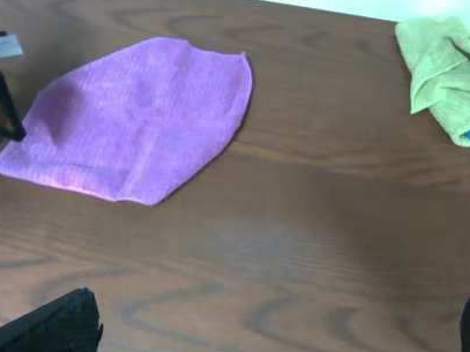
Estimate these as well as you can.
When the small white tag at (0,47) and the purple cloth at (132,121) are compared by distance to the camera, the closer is the small white tag.
